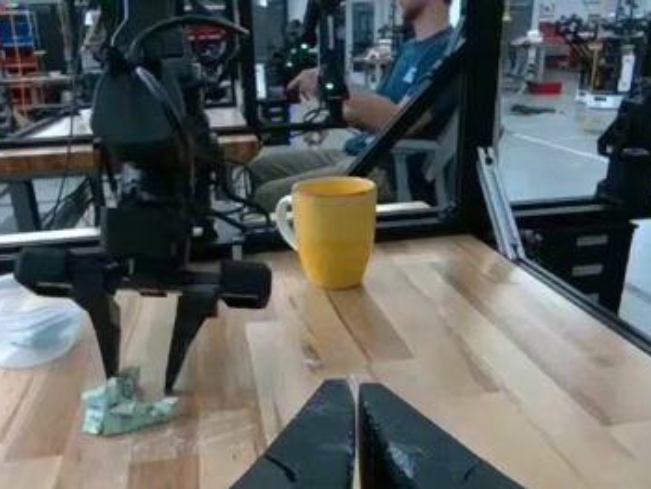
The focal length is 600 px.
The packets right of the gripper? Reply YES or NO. NO
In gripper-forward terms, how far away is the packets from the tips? 27.8 cm
